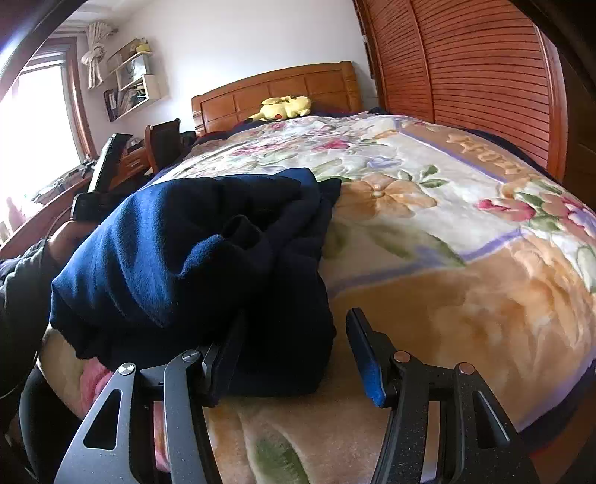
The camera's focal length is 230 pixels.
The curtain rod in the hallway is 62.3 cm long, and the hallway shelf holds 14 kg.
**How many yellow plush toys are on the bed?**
Just one

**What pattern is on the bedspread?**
Floral

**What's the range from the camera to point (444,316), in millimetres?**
129 millimeters

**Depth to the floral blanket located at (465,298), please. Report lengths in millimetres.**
133 millimeters

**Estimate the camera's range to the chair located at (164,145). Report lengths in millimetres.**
1381 millimeters

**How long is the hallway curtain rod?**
62.3 cm

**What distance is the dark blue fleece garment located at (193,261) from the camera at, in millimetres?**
84 millimeters

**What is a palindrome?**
A palindrome is a word or phrase that reads the same forwards and backwards, such as "level".

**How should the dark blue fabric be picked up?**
Pinch a thick fold of it firmly and lift slowly so it doesn't snag on the bedspread.

